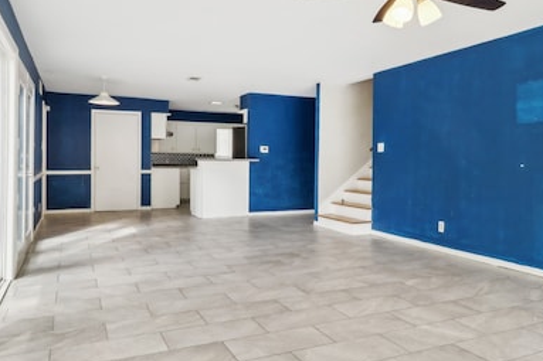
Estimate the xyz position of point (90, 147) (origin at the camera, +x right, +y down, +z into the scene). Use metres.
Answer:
(-3.78, -0.70, 9.14)

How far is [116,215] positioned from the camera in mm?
8475

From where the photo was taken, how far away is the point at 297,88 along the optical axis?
8031 millimetres

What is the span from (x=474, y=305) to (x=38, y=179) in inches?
278

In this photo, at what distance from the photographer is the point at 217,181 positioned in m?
8.27

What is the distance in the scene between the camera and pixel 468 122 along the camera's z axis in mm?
5001

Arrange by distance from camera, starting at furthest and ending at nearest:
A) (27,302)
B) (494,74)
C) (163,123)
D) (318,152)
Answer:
(163,123) → (318,152) → (494,74) → (27,302)

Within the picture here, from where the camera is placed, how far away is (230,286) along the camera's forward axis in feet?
12.8

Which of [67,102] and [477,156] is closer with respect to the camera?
[477,156]

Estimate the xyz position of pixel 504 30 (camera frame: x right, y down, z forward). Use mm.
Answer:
(2438, -1577, 4303)

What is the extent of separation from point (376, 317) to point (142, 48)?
4.16m

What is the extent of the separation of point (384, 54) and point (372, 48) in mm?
363

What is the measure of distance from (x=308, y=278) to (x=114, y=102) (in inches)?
193

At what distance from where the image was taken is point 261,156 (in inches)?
339

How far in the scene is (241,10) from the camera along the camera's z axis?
385 centimetres

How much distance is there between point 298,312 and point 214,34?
3.03 meters

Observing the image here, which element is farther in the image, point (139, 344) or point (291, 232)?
point (291, 232)

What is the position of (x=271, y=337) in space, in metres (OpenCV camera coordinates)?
(0.01, 1.00, 2.80)

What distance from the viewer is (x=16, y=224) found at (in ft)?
14.2

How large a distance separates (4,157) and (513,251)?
201 inches

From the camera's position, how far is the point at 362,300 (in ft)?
11.5

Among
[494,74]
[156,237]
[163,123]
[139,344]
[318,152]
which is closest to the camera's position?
[139,344]

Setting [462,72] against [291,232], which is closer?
[462,72]
